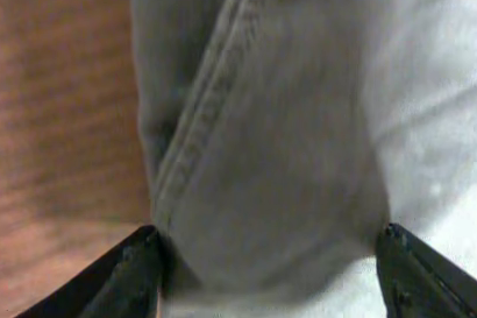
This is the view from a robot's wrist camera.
You're looking through the wrist camera. How would you move to aim straight at the shorts at <280, 134>, in centimeters? No need to be exact. -> right by 0 centimetres; up by 2 centimetres
Forward gap along the tool axis between gripper tips and the shorts at <280, 134>, in centimeters? No need to be exact. -> around 2 centimetres
